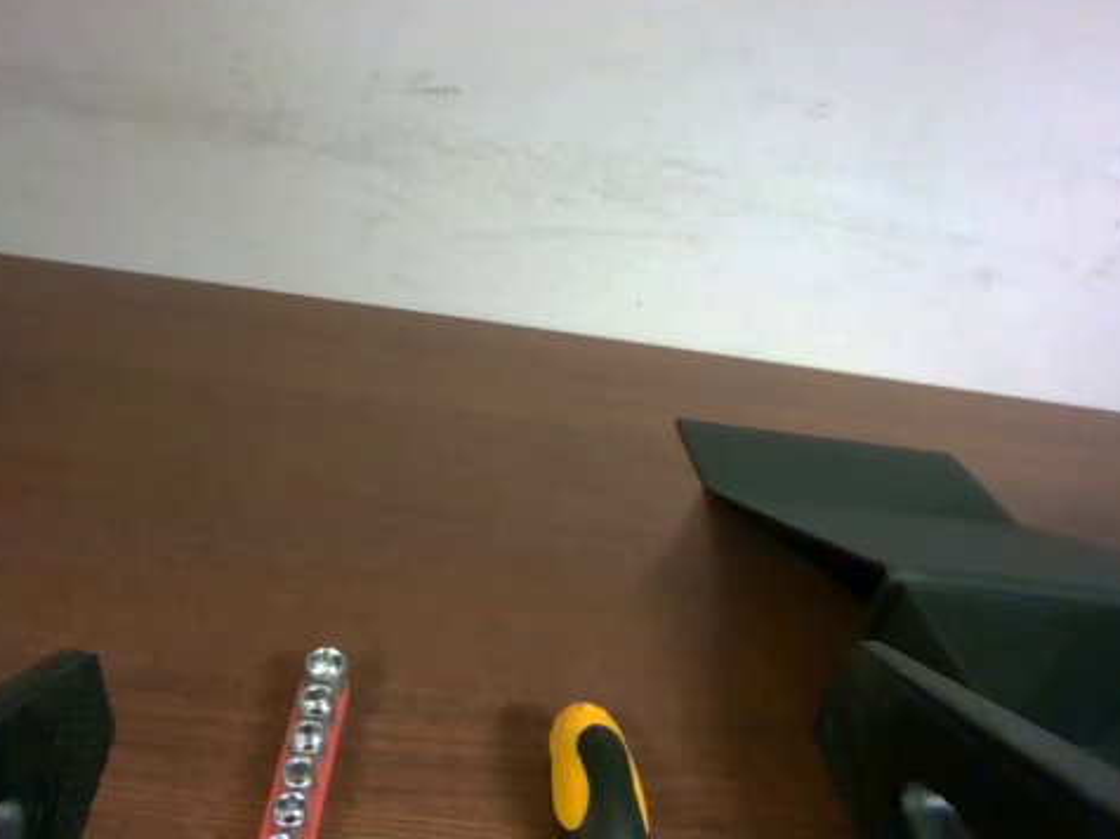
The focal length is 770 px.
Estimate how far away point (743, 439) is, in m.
0.52
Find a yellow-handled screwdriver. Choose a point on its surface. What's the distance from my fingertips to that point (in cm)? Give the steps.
Where the fingertips would meet: pixel (469, 687), depth ≈ 9.5 cm
Yellow-handled screwdriver: pixel (597, 781), depth ≈ 24.3 cm
Ahead = object depth − fingertip depth = 24.3 − 9.5 = 14.8 cm
Right of the fingertips ≈ 3.9 cm
Down from the fingertips ≈ 8.2 cm
Straight-line distance = √(ahead² + right² + down²) = √(14.8² + 3.9² + 8.2²) = 17.4 cm
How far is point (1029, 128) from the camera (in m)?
0.55
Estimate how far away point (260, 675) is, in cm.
29.5
